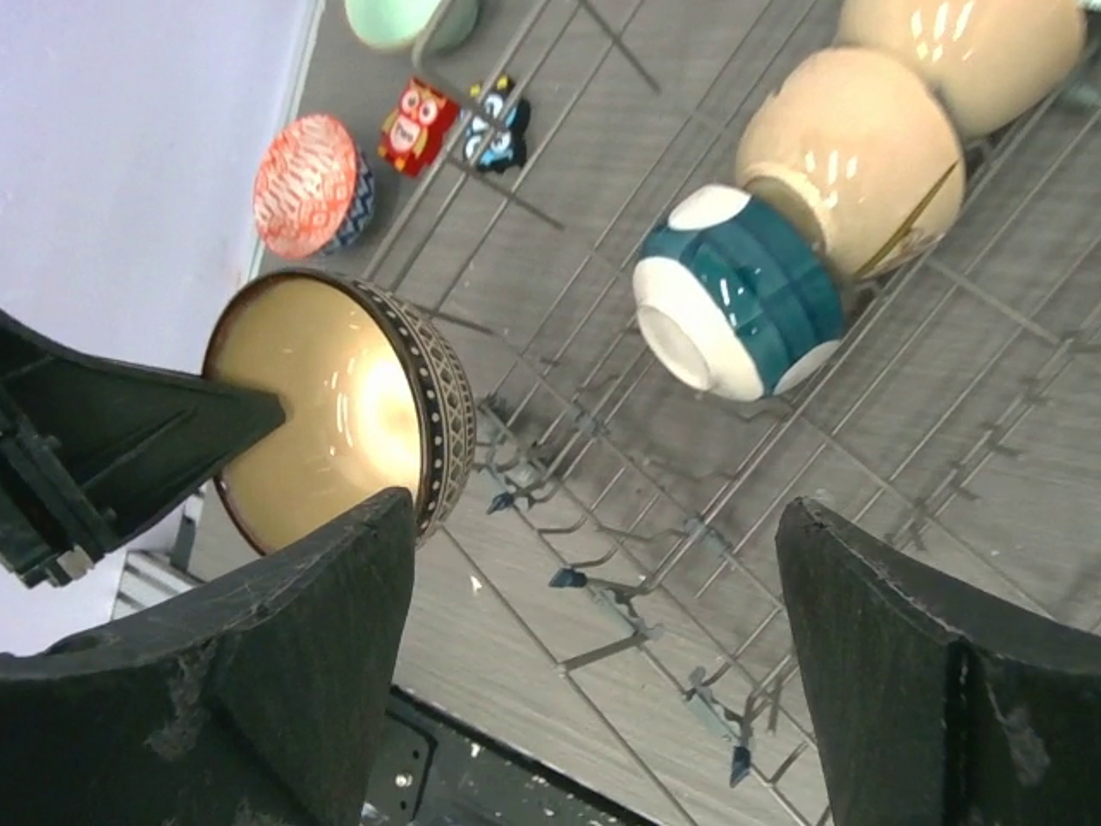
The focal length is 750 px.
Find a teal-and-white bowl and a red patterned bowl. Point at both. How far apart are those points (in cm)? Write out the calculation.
Teal-and-white bowl: pixel (735, 293), depth ≈ 33.9 cm
Red patterned bowl: pixel (312, 181), depth ≈ 59.1 cm
Difference across the image ≈ 32.4 cm
Depth difference = 59.1 - 33.9 = 25.2 cm
Total distance = √(difference across the image² + depth difference²) = √(32.4² + 25.2²) = 41.0 cm
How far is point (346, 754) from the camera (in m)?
0.11
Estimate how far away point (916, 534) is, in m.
0.42
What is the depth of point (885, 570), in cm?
10.1
